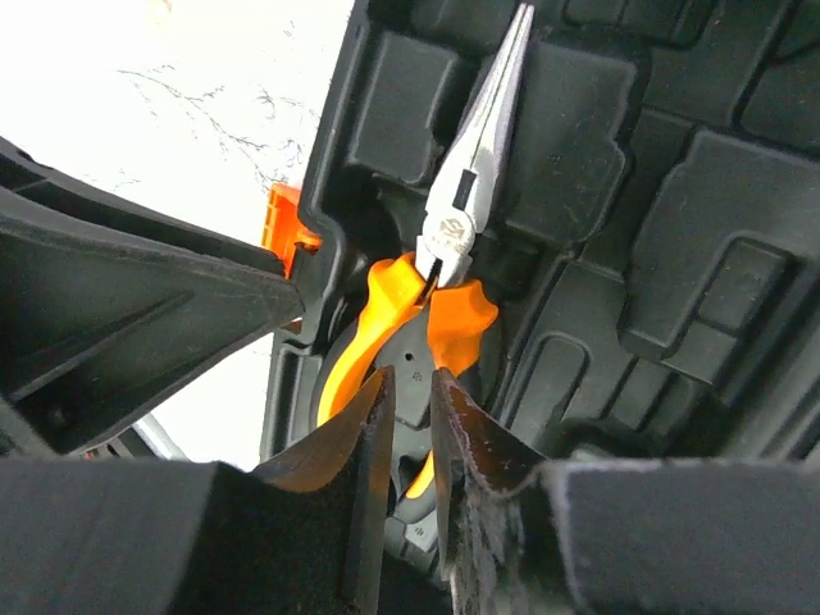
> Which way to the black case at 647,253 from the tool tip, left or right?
Right
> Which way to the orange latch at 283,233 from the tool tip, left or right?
Left
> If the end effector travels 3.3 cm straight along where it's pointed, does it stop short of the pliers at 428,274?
No
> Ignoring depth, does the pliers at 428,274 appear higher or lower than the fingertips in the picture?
Higher
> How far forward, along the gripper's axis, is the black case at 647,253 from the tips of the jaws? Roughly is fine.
1 cm
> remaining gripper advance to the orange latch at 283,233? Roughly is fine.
7 cm
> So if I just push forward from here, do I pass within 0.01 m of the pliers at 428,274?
No
